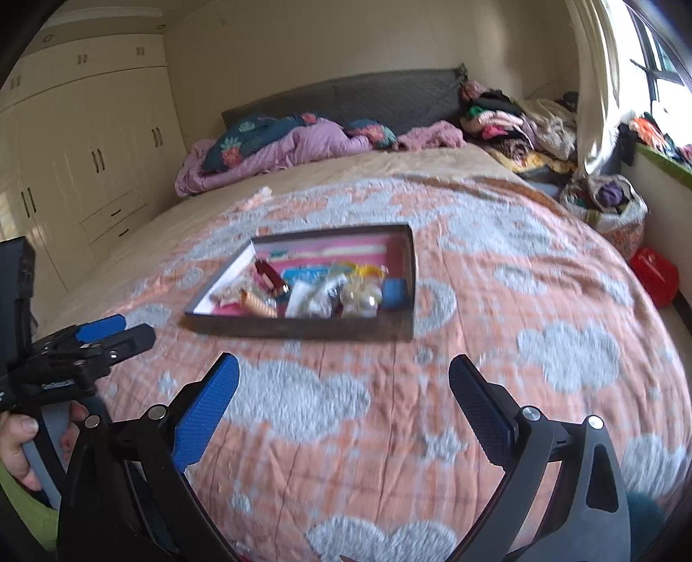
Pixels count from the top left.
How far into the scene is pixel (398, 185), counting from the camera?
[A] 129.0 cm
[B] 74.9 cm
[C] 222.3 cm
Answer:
B
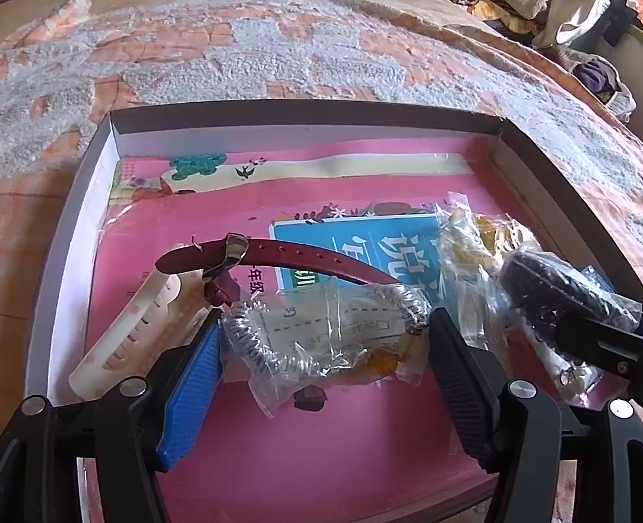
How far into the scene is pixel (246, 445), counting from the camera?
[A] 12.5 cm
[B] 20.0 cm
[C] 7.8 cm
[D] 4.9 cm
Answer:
A
